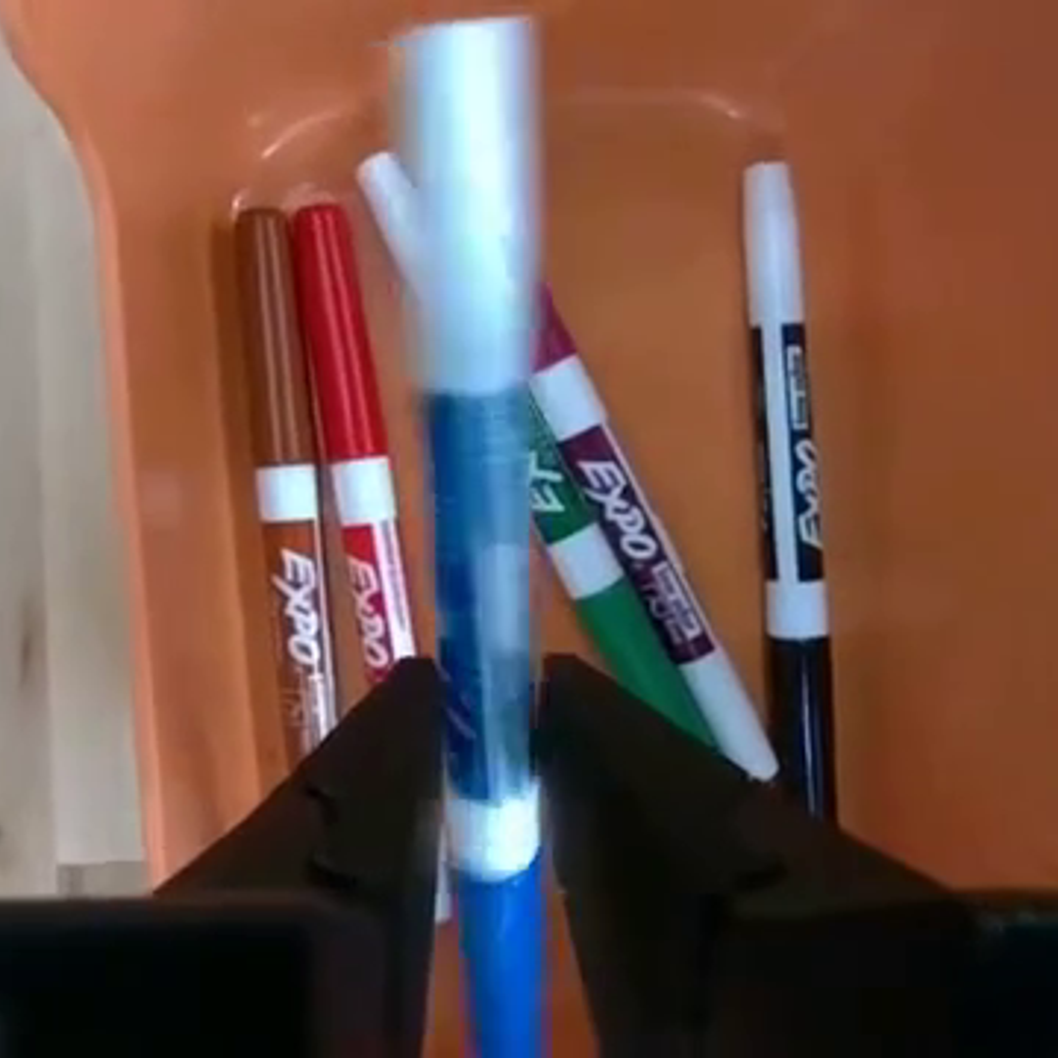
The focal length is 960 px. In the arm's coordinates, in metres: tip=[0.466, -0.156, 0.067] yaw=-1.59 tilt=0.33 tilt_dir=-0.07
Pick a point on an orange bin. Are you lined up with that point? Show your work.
Orange bin: pixel (1035, 442)
Going straight down, the gripper lands at: (500, 692)
Offset right in the picture ≈ 0.084 m
Offset up in the picture ≈ 0.031 m
Picture right, in the arm's axes = (cos(yaw), sin(yaw)) = (cos(-1.59), sin(-1.59)) = (-0.019, -1.000)
Picture up, in the arm's axes = (-sin(yaw), cos(yaw)) = (1.000, -0.019)
Move = offset right × picture right + offset up × picture up = 0.084 × (-0.019, -1.000) + 0.031 × (1.000, -0.019) = (0.029, -0.085) m
Goal = tip + move = (0.466, -0.156) + (0.029, -0.085) = (0.495, -0.241) m
Distance to move = √(0.029² + (-0.085)²) = 0.090 m
Lined up (within 0.02 m)? 0.090 ≥ 0.02, so no
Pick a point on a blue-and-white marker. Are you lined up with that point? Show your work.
Blue-and-white marker: pixel (471, 442)
Going straight down, the gripper lands at: (500, 692)
Offset right in the picture ≈ -0.005 m
Offset up in the picture ≈ 0.027 m
Picture right, in the arm's axes = (cos(yaw), sin(yaw)) = (cos(-1.59), sin(-1.59)) = (-0.019, -1.000)
Picture up, in the arm's axes = (-sin(yaw), cos(yaw)) = (1.000, -0.019)
Move = offset right × picture right + offset up × picture up = -0.005 × (-0.019, -1.000) + 0.027 × (1.000, -0.019) = (0.027, 0.004) m
Goal = tip + move = (0.466, -0.156) + (0.027, 0.004) = (0.493, -0.152) m
Distance to move = √(0.027² + 0.004²) = 0.027 m
Lined up (within 0.02 m)? 0.027 ≥ 0.02, so no
